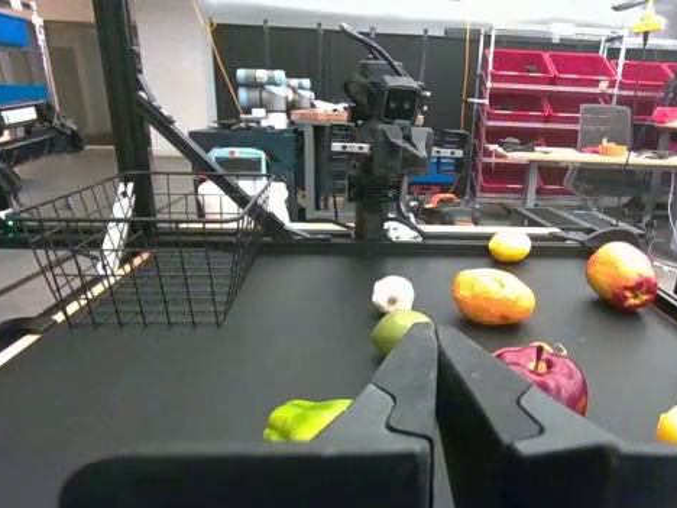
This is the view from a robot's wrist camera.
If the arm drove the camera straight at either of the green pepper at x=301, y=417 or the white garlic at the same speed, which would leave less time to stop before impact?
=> the green pepper
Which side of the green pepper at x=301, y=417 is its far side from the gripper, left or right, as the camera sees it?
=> left
